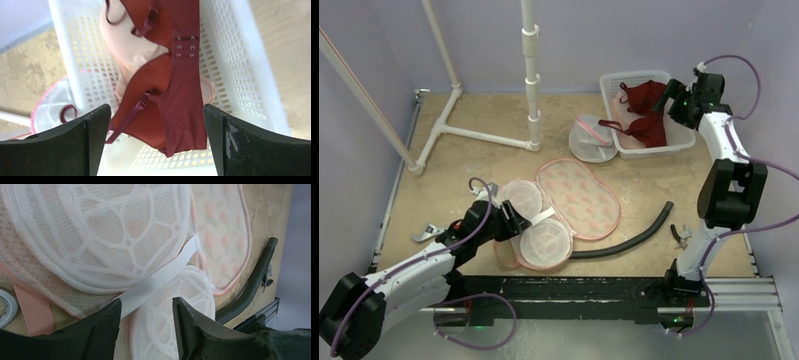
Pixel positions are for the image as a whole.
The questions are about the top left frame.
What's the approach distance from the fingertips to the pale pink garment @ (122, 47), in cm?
I'd say 16.5 cm.
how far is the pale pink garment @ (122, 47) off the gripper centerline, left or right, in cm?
Approximately 6.4 cm left.
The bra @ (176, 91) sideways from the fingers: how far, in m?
Just about 0.027 m right.
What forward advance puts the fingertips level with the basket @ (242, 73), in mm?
51 mm from the fingertips.
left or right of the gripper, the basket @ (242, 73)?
Confirmed: right.
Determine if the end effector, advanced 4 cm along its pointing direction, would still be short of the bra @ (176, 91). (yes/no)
Yes.
